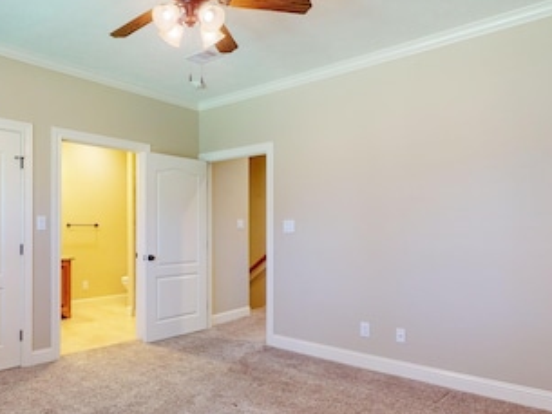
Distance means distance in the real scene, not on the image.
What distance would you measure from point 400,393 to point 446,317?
0.68 meters

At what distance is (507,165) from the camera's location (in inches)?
138

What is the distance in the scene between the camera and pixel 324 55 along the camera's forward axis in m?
4.04

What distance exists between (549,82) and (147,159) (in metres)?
3.39

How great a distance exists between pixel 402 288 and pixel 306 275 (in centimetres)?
92

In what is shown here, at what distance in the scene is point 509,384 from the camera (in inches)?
135

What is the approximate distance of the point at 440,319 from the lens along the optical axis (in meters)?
3.73

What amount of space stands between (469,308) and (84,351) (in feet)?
10.9

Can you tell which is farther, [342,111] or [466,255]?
[342,111]

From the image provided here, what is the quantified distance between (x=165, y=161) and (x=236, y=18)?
199 centimetres

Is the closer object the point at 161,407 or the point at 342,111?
the point at 161,407

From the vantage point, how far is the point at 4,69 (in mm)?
3539

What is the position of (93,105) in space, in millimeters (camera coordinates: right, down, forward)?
(-1758, -965, 4214)

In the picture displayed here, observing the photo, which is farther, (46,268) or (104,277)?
(104,277)

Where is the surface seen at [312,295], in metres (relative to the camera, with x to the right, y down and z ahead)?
(0.31, 0.84, 4.43)

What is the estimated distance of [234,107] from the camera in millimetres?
5062

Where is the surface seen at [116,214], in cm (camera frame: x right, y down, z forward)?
(-262, 12, 720)

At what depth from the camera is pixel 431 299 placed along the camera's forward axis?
3.78 meters

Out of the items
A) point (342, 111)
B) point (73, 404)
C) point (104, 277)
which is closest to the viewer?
point (73, 404)

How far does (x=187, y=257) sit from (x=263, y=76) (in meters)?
2.09

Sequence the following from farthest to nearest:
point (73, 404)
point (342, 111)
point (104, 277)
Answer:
point (104, 277) → point (342, 111) → point (73, 404)

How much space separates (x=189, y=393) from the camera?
325 cm

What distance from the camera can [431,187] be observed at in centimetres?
381
